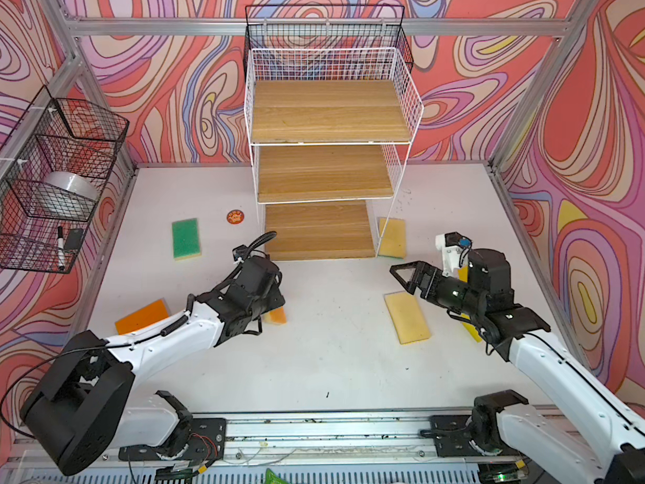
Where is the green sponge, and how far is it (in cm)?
(185, 232), 104.8 cm
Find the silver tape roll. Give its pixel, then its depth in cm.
(68, 187), 74.0 cm
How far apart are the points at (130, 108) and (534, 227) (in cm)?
120.7
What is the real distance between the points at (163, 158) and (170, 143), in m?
0.073
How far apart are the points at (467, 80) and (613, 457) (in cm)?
90.9
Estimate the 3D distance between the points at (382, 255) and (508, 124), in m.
0.605
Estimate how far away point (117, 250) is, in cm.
102.8
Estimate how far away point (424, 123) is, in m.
1.185
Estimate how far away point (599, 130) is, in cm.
85.2
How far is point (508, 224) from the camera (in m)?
1.106
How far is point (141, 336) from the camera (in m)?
0.493
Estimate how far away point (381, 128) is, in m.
0.729
